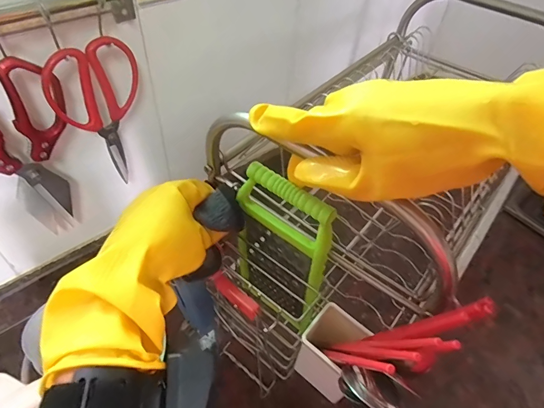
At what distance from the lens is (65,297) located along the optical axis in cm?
23.7

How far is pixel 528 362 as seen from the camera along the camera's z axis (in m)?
0.57

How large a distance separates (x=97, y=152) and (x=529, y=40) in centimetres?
59.3

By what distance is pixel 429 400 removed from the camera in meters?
0.53

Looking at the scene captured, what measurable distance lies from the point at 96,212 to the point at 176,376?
1.287 feet

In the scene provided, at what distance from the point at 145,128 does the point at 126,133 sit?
1.06 inches

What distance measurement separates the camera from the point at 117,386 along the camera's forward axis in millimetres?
213

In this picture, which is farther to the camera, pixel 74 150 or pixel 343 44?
pixel 343 44

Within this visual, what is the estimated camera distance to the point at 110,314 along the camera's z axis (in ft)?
0.75

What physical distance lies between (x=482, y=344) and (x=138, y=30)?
0.66 m

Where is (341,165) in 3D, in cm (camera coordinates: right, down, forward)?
(4.6, -2.5, 24.8)

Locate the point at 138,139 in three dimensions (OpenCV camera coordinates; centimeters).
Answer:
(-19.0, -9.1, 53.4)

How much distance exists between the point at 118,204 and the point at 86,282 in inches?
14.40

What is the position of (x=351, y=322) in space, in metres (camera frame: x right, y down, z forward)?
(0.075, 0.112, 0.356)

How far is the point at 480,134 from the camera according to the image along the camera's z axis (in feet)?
0.65

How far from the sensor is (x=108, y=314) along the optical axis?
0.747ft

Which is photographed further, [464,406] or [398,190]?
[464,406]

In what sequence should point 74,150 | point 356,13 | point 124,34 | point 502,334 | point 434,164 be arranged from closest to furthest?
point 434,164 → point 124,34 → point 74,150 → point 502,334 → point 356,13

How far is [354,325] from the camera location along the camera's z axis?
0.35 meters

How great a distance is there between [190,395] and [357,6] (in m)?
0.68

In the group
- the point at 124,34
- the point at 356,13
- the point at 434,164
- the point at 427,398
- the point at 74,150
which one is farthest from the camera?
the point at 356,13

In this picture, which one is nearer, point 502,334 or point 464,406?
point 464,406

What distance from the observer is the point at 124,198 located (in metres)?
0.57
